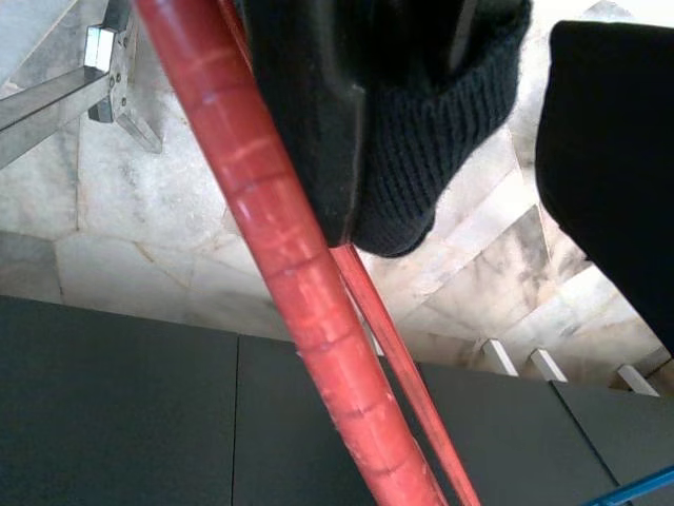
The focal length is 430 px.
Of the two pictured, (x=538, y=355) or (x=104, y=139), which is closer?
(x=104, y=139)

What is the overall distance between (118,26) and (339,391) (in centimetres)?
73.5

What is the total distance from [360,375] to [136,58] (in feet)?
2.582

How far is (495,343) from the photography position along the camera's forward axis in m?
1.067

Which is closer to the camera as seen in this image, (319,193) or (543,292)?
(319,193)

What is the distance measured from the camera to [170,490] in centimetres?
53.1

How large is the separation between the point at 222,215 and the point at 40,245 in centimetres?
37.4

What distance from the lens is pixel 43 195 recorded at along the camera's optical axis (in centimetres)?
84.6

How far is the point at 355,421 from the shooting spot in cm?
6.5

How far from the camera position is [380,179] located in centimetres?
6.2

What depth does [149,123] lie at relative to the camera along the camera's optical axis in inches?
30.64

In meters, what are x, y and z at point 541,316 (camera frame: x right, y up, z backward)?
(0.526, -0.178, -1.083)

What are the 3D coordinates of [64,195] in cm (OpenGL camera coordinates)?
(-53.8, 10.2, -84.8)

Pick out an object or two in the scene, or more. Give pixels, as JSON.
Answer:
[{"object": "knit fabric", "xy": [443, 117]}]

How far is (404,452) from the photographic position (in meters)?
0.069

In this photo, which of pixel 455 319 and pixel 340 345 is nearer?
pixel 340 345

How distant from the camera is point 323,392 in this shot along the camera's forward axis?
6.6 cm

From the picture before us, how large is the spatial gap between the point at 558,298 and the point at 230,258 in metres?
0.799
